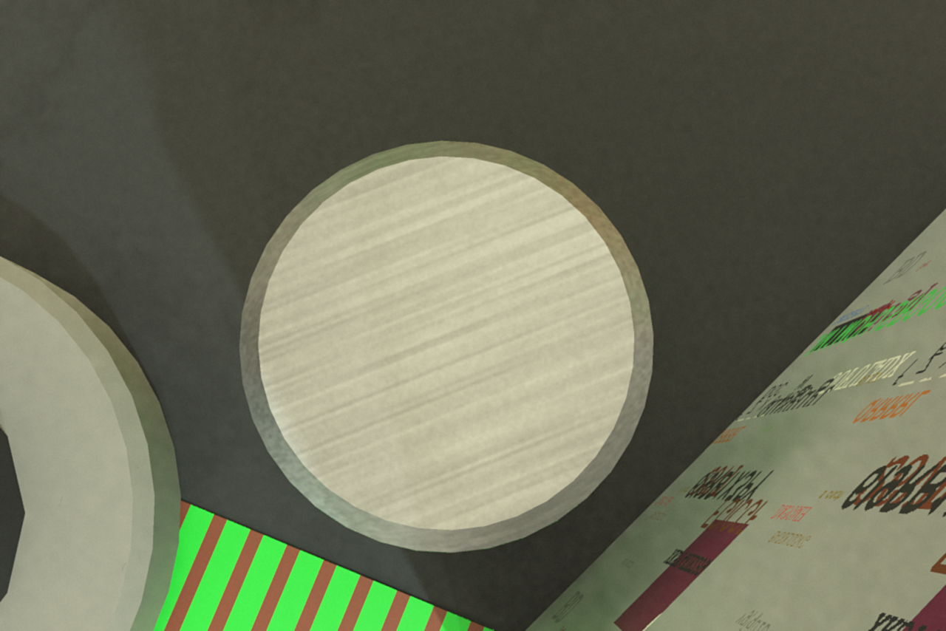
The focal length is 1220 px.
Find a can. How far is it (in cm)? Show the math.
Position in the image: (446, 346)
Edges: (294, 207), (598, 485)
Apparent span = √((598 - 294)² + (485 - 207)²) = 412 px
Real span ≈ 7.3 cm
Depth = focal length · real span / apparent span = 1220 · 7.3 / 412 = 21.6 cm
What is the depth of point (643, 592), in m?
0.229
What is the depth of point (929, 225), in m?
0.328
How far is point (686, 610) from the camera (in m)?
0.190
